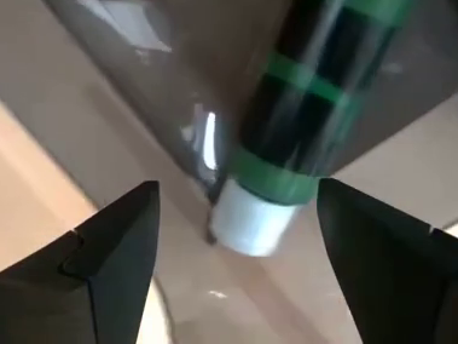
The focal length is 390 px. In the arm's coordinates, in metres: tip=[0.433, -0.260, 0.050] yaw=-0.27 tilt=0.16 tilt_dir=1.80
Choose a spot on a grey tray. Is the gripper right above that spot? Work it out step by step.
Grey tray: pixel (382, 138)
Spot straight below the gripper: (246, 162)
Gap right in the picture: about 0.055 m
Gap up in the picture: about 0.003 m
Picture right, in the arm's axes = (cos(yaw), sin(yaw)) = (cos(-0.27), sin(-0.27)) = (0.964, -0.267)
Picture up, in the arm's axes = (-sin(yaw), cos(yaw)) = (0.267, 0.964)
Move = gap right * picture right + gap up * picture up = 0.055 * (0.964, -0.267) + 0.003 * (0.267, 0.964) = (0.054, -0.012) m
Goal = tip + move = (0.433, -0.260) + (0.054, -0.012) = (0.487, -0.272) m
Length of the move = sqrt(0.054^2 + (-0.012)^2) = 0.055 m
Lined up (within 0.02 m)? 0.055 >= 0.02, so no
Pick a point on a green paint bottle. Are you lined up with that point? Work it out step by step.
Green paint bottle: pixel (309, 107)
Spot straight below the gripper: (246, 162)
Gap right in the picture: about 0.020 m
Gap up in the picture: about 0.020 m
Picture right, in the arm's axes = (cos(yaw), sin(yaw)) = (cos(-0.27), sin(-0.27)) = (0.964, -0.267)
Picture up, in the arm's axes = (-sin(yaw), cos(yaw)) = (0.267, 0.964)
Move = gap right * picture right + gap up * picture up = 0.020 * (0.964, -0.267) + 0.020 * (0.267, 0.964) = (0.025, 0.014) m
Goal = tip + move = (0.433, -0.260) + (0.025, 0.014) = (0.458, -0.246) m
Length of the move = sqrt(0.025^2 + 0.014^2) = 0.029 m
Lined up (within 0.02 m)? 0.029 >= 0.02, so no
